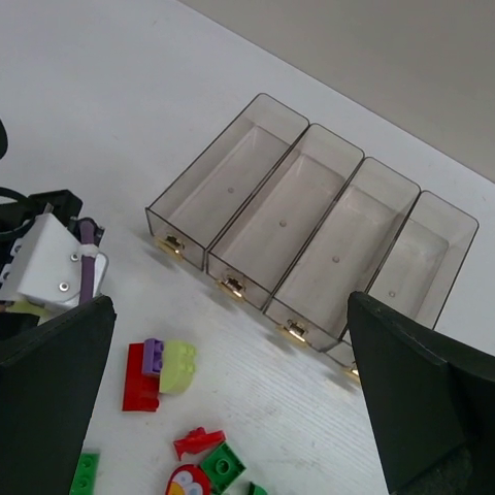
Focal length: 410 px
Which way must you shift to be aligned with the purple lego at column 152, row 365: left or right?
Confirmed: left.
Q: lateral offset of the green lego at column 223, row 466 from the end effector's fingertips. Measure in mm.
Close to 15 mm left.
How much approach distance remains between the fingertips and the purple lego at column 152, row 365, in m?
About 0.078 m.
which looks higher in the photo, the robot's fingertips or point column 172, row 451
In the photo, the robot's fingertips appear higher than point column 172, row 451.
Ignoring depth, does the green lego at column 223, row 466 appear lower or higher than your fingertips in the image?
In the image, the green lego at column 223, row 466 appears lower than the fingertips.
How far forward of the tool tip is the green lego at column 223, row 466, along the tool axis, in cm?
0.8 cm ahead.
